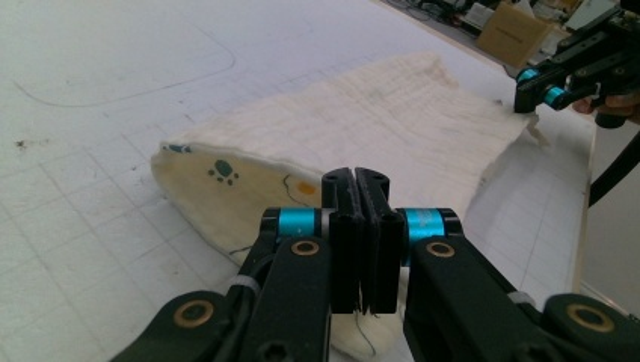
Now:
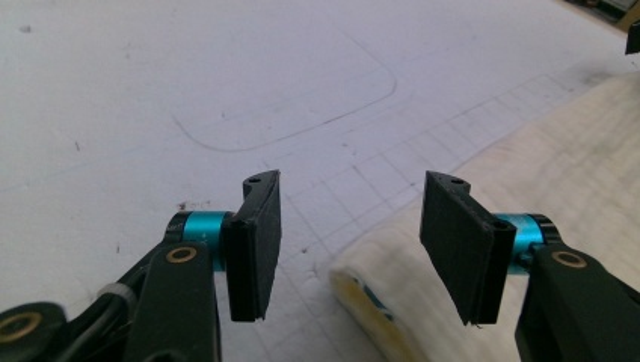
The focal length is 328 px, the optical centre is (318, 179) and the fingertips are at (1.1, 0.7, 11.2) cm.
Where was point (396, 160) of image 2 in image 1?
[224, 111]
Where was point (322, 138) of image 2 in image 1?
[161, 97]
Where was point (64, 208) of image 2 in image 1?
out of view
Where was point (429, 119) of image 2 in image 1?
[259, 85]
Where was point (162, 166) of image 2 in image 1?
[0, 117]
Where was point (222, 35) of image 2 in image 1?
[71, 23]
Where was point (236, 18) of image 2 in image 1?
[87, 11]
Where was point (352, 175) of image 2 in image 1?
[184, 121]
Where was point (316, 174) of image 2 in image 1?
[152, 120]
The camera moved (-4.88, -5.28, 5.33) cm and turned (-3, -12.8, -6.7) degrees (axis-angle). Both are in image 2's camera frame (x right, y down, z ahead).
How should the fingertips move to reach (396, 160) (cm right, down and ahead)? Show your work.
In image 1: (224, 111)
Lens distortion: small
With the camera's turn undone = (224, 111) rotated by (3, 12.8, 6.7) degrees = (308, 89)
Parallax in x = 308 - 396 = -88 px
Pixels from centre = 308 - 318 = -10 px
Depth = (focal length · move right - pixels from centre · move ahead) / parallax = (328 · (-4.88) - (-10) · 5.33) / (-88) = (-1600.64 - (-53.3)) / (-88) = -1547.34 / (-88) = 17.6 cm
Right of the camera = (x - centre x) · depth / focal length = (396 - 318) · 17.6 / 328 = 4.2 cm
Down from the camera = (y - centre y) · depth / focal length = (160 - 179) · 17.6 / 328 = -1.0 cm
From the fingertips = (right, down, depth) - fingertips = (4.2, -1.0, 17.6) - (1.1, 0.7, 11.2) = (3.1, -1.7, 6.4) cm
Is that point where the fingertips would close? no
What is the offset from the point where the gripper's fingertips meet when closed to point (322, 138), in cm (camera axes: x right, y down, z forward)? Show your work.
In image 1: (161, 97)
Lens distortion: small
With the camera's turn undone = (161, 97) rotated by (3, 12.8, 6.7) degrees = (252, 72)
Parallax in x = 252 - 322 = -70 px
Pixels from centre = 252 - 318 = -66 px
Depth = (focal length · move right - pixels from centre · move ahead) / parallax = (328 · (-4.88) - (-66) · 5.33) / (-70) = (-1600.64 - (-351.78)) / (-70) = -1248.86 / (-70) = 17.8 cm
Right of the camera = (x - centre x) · depth / focal length = (322 - 318) · 17.8 / 328 = 0.2 cm
Down from the camera = (y - centre y) · depth / focal length = (138 - 179) · 17.8 / 328 = -2.2 cm
From the fingertips = (right, down, depth) - fingertips = (0.2, -2.2, 17.8) - (1.1, 0.7, 11.2) = (-0.9, -2.9, 6.6) cm
Is that point where the fingertips would close? no
